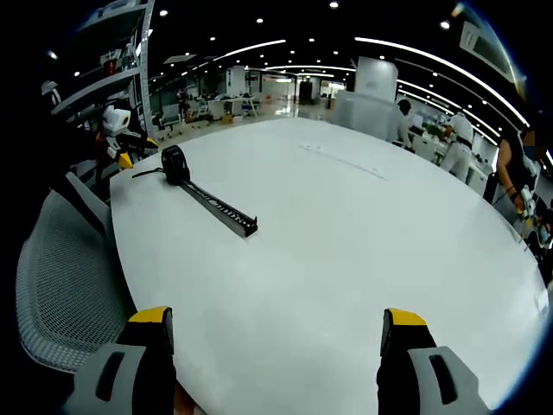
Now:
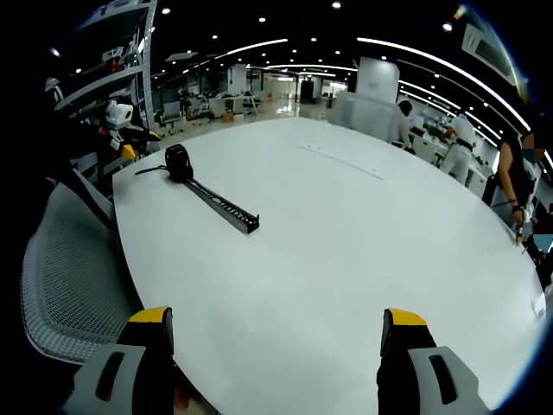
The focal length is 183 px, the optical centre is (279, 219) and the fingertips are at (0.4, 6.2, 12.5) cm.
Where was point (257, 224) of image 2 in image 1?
[256, 227]
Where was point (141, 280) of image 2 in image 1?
[136, 286]
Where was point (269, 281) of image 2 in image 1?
[268, 285]
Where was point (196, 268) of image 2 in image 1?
[193, 272]
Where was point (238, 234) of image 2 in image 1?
[236, 237]
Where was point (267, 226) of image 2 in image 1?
[265, 226]
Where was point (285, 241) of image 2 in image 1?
[285, 243]
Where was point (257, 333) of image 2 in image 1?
[257, 333]
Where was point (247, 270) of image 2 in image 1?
[245, 274]
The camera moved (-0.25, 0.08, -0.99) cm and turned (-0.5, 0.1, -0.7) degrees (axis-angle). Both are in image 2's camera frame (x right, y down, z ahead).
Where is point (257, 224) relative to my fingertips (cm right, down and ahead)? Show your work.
Same point in image 1: (256, 227)
Lens distortion: small
Without the rotation = (256, 227) rotated by (0.5, -0.1, 0.7) degrees = (256, 225)
Shift in x = 256 - 257 = -1 px, too small to triangulate
Depth by eye ≈ 28.4 cm
Right of the camera = (x - centre x) × depth / focal length = (257 - 279) × 28.4 / 183 = -3.4 cm
Down from the camera = (y - centre y) × depth / focal length = (224 - 219) × 28.4 / 183 = 0.8 cm
Offset = (right, down, depth) - fingertips = (-3.4, 0.8, 28.4) - (0.4, 6.2, 12.5) = (-3.8, -5.4, 15.9) cm
Between the fingers? no
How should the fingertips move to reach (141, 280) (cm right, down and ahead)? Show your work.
Same point in image 1: (136, 286)
Lens distortion: too large to triangulate
Depth by eye ≈ 19.5 cm
Right of the camera ≈ -19.5 cm
Down from the camera ≈ 8.6 cm
Offset = (right, down, depth) - fingertips = (-19.5, 8.6, 19.5) - (0.4, 6.2, 12.5) = (-19.9, 2.4, 7.0) cm
Between the fingers? no
